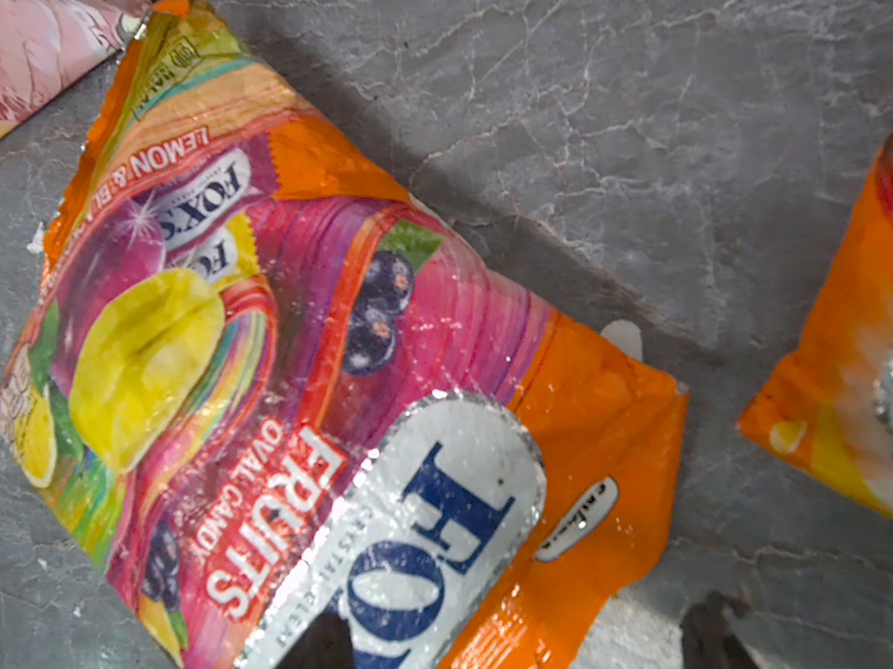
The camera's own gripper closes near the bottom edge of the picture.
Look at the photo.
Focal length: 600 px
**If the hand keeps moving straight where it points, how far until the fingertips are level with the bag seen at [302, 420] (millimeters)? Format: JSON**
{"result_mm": 34}

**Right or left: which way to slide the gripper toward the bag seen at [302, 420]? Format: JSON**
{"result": "left"}

